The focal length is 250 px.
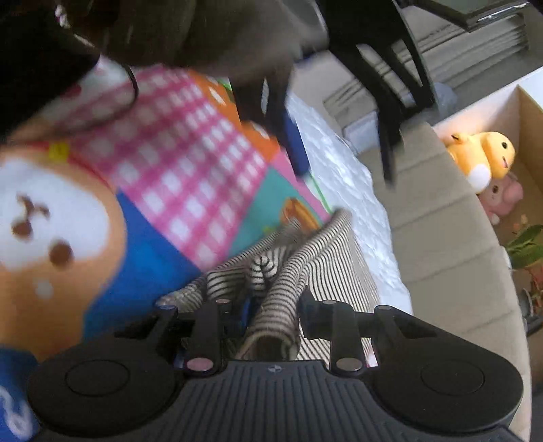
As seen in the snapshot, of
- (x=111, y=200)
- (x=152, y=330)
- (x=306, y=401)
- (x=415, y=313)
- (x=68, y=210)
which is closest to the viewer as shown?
(x=306, y=401)

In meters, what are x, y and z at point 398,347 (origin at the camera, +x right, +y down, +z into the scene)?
(0.035, 0.033, 0.060)

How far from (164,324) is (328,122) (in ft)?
4.721

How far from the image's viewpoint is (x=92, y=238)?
12.2cm

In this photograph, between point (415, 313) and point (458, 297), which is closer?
point (458, 297)

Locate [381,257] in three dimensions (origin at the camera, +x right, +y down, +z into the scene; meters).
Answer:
(0.249, 0.063, 0.560)

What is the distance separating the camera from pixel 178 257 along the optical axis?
0.168 meters

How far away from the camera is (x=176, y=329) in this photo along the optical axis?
8.2 cm

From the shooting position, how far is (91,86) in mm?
143

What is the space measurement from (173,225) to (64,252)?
8.3cm

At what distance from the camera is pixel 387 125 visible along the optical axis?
0.117 meters

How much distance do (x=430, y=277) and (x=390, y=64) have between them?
660 millimetres

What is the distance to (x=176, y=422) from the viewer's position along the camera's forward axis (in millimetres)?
36

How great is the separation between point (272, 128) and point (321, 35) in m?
0.075

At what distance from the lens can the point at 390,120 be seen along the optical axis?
0.378ft

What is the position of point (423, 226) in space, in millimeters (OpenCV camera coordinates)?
(439, -11, 661)

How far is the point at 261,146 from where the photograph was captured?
318 mm

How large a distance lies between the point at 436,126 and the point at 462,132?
12.5 centimetres

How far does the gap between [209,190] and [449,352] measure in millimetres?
208

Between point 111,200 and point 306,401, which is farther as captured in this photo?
point 111,200

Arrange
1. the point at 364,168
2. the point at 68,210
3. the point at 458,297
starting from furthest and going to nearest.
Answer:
the point at 364,168, the point at 458,297, the point at 68,210

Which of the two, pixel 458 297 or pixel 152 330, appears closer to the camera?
pixel 152 330

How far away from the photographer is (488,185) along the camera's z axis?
0.845 meters
